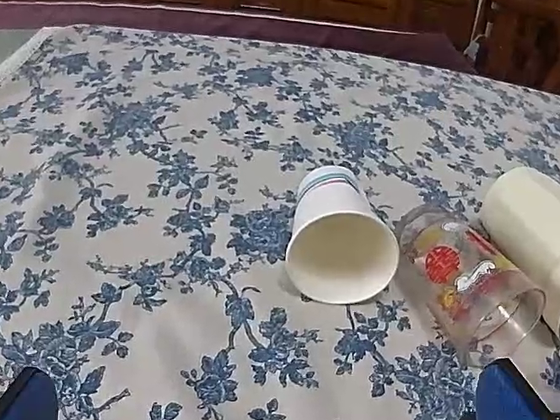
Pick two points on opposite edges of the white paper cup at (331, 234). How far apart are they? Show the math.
Real size ≈ 6.8 cm
Endpoints: (292, 227), (398, 246)
Size in pixels = √((398 - 292)² + (246 - 227)²) = 108 px
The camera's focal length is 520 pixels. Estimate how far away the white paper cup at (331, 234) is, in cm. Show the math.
Distance = focal length · real size / size in pixels = 520 · 6.8 / 108 = 32.7 cm
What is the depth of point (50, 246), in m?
0.336
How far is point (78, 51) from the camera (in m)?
0.643
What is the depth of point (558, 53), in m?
0.865
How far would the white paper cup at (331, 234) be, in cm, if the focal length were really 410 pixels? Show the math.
Distance = focal length · real size / size in pixels = 410 · 6.8 / 108 = 25.8 cm
